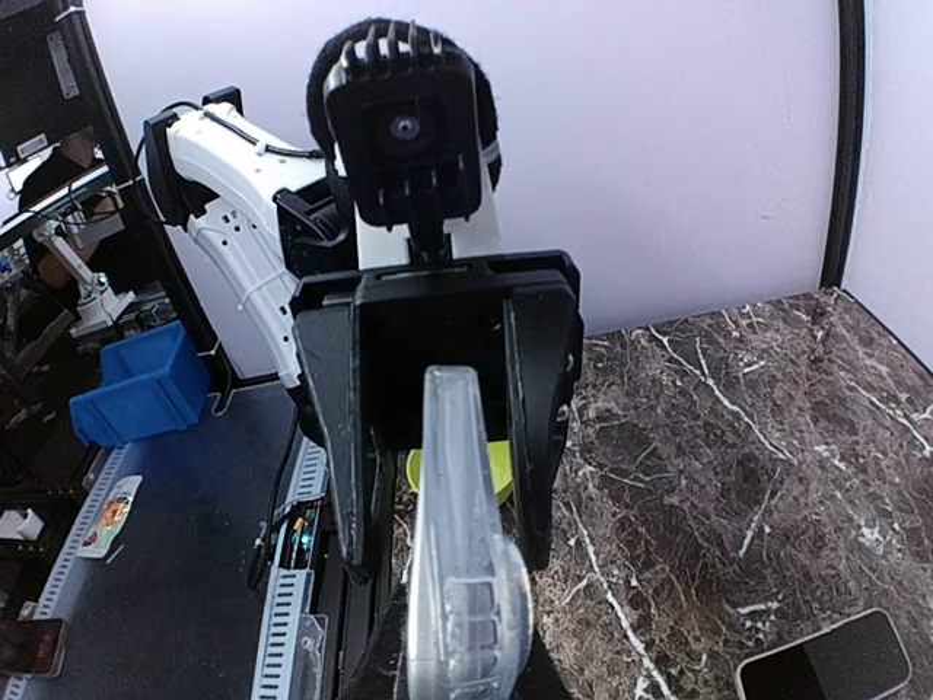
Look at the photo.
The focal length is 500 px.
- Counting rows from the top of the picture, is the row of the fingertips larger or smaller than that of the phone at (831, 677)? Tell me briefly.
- The row number is smaller for the fingertips.
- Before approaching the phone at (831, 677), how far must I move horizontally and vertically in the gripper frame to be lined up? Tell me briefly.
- Move the gripper 28.8cm to the right and 24.3cm down.
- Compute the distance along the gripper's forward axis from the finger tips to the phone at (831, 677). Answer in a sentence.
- The gripper's remaining advance to be level with the phone at (831, 677) is 5.5cm.
